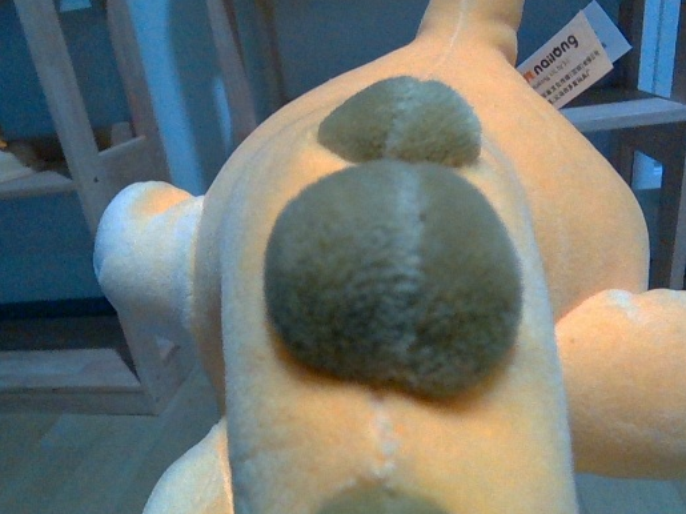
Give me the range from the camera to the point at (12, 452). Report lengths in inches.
37.0 inches
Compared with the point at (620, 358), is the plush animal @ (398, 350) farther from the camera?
nope
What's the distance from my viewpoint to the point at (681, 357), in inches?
4.2 inches
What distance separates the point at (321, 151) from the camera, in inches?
2.7 inches
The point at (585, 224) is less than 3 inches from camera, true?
nope
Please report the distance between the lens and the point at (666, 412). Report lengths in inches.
4.1 inches
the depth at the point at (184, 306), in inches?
4.8 inches
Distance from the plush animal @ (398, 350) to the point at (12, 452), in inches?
44.8 inches
